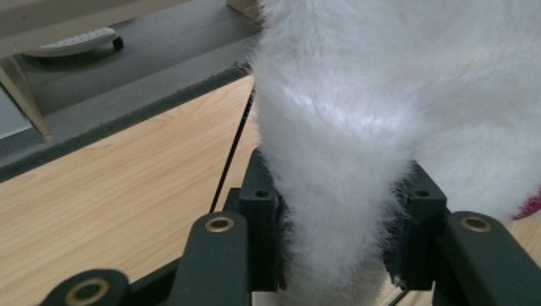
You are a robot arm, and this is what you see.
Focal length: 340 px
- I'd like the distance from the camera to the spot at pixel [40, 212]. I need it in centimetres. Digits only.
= 36.8
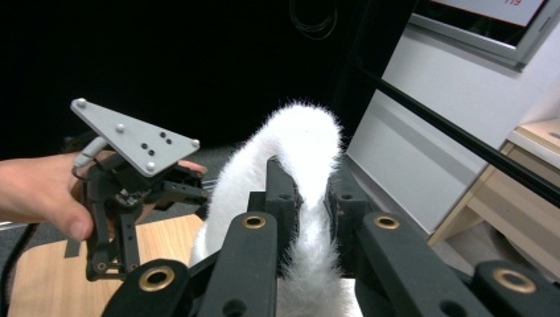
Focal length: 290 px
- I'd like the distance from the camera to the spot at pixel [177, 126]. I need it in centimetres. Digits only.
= 149.9
